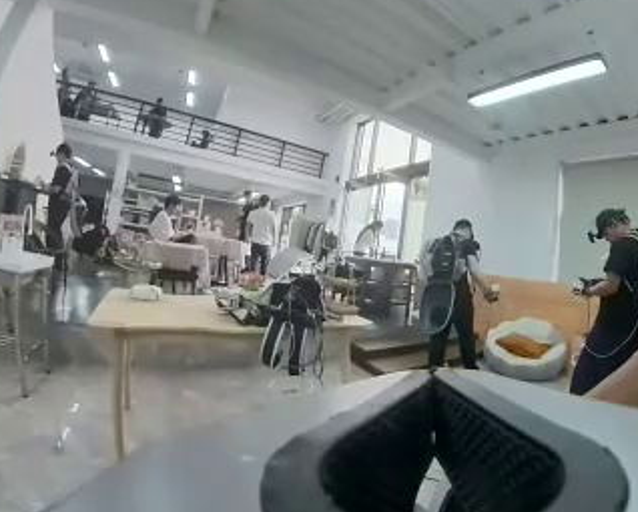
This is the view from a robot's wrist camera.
Input: The surface at (259, 33) or the surface at (348, 237): which one is nearer the camera?
Options: the surface at (348, 237) | the surface at (259, 33)
Output: the surface at (259, 33)
Input: Depth of the surface at (205, 41) from the viewer?
Options: 10.0 metres | 4.7 metres | 1.0 metres | 2.2 metres
Output: 2.2 metres
Input: Determine the distance from the surface at (259, 33) to the surface at (348, 237).
Options: 1.9 metres | 3.5 metres | 1.0 metres | 0.6 metres
Output: 3.5 metres
Input: Taking 3.1 metres as the threshold, is the surface at (392, 245) beyond it from the camera?
Options: No | Yes
Output: Yes
Input: How far is the surface at (522, 181) from where the picture was taken?
Options: 5.6 metres | 3.2 metres
Output: 3.2 metres
Input: i need the depth for the surface at (504, 272)
Options: 3.5 metres | 2.0 metres | 6.1 metres | 1.1 metres
Output: 3.5 metres
